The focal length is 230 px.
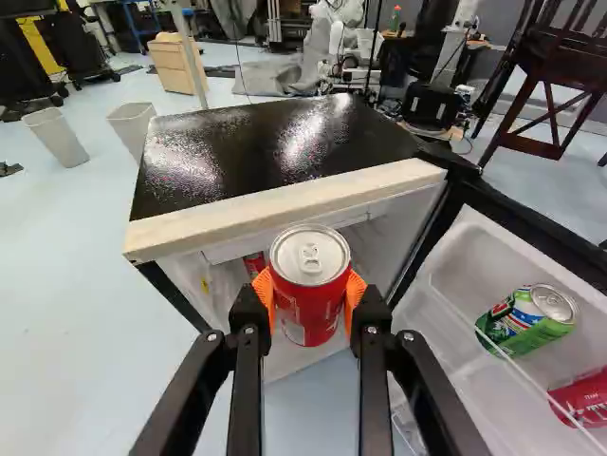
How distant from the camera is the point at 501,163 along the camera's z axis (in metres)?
1.940

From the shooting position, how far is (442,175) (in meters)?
0.344

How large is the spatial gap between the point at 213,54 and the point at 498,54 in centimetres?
512.0

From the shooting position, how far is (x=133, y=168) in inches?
70.89

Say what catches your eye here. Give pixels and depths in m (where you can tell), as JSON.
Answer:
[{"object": "upright red can", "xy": [310, 285]}, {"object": "green can", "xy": [527, 320], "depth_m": 0.263}]

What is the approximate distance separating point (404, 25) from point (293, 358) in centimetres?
289.3

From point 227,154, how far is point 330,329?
317 mm

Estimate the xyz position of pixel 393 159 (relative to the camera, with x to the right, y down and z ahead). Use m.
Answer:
(0.131, -0.125, 0.365)

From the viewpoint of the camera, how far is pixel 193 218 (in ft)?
0.883

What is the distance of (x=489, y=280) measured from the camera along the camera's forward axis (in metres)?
0.345

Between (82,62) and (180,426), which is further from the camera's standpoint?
(82,62)

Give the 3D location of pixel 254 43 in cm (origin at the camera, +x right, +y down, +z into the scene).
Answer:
(-141.2, -477.9, 554.0)

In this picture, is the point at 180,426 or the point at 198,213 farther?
the point at 198,213

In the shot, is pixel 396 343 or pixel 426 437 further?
pixel 396 343

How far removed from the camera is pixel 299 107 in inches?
20.35

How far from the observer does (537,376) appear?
30.4 cm

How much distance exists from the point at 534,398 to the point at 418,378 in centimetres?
37.8

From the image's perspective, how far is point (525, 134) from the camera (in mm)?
2310
